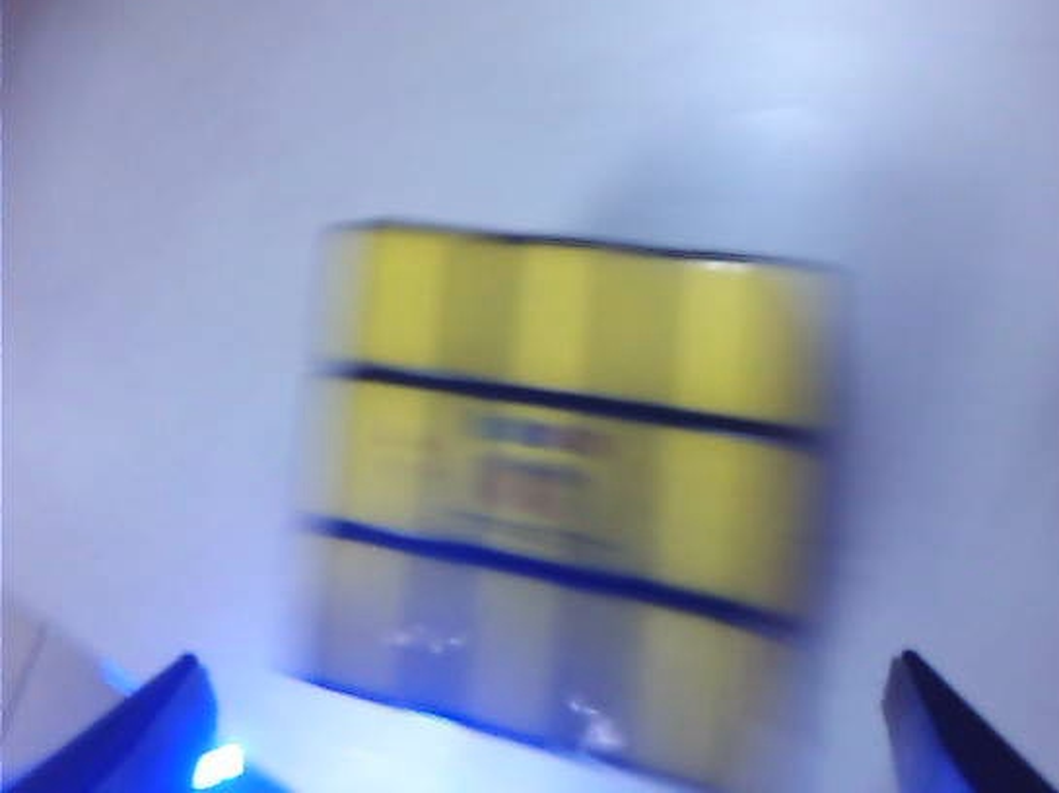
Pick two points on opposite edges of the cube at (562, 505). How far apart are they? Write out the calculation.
Actual span ≈ 5.8 cm
Opposite edges: (539, 740), (589, 241)
Span in pixels = √((589 - 539)² + (740 - 241)²) = 501 px
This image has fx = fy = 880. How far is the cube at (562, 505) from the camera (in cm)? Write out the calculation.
Distance = focal length · actual span / span in pixels = 880 · 5.8 / 501 = 10.2 cm
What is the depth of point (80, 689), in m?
0.184
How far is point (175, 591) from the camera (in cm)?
18.1
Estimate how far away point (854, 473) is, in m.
0.150
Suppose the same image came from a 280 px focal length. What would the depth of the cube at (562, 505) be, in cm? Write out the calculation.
Distance = focal length · actual span / span in pixels = 280 · 5.8 / 501 = 3.2 cm
